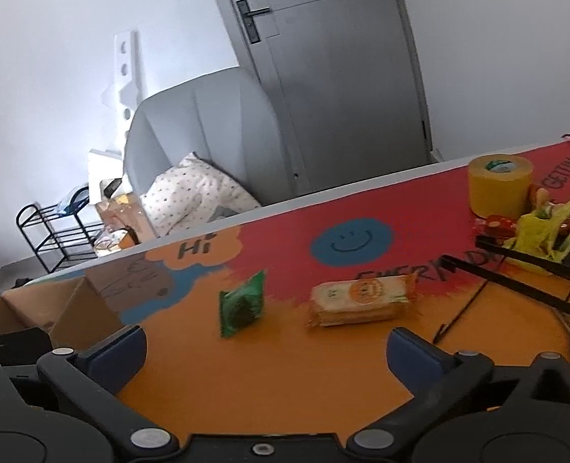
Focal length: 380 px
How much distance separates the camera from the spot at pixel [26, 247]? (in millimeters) 2352mm
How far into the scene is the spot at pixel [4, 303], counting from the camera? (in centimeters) 35.5cm
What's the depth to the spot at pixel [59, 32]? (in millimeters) 1599mm
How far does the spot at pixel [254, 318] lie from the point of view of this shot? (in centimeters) 36.6cm
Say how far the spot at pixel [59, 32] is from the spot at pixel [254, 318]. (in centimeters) 207.6cm
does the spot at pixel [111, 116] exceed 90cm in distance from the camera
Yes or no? yes
